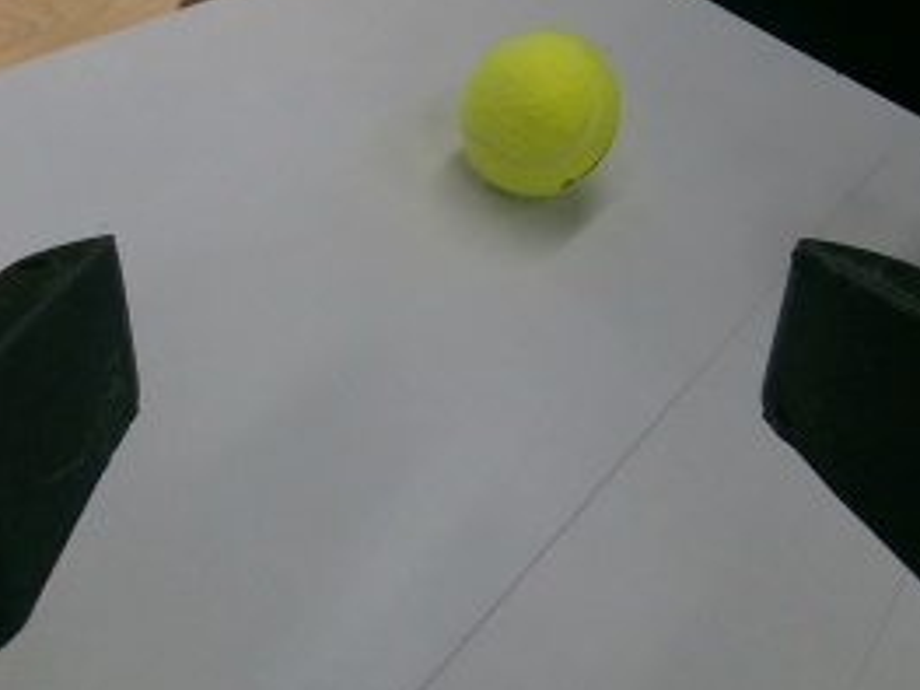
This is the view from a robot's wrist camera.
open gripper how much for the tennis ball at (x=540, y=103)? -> About 6.2 centimeters, judging by the image.
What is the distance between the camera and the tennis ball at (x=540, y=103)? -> I'd estimate 28.7 centimeters.
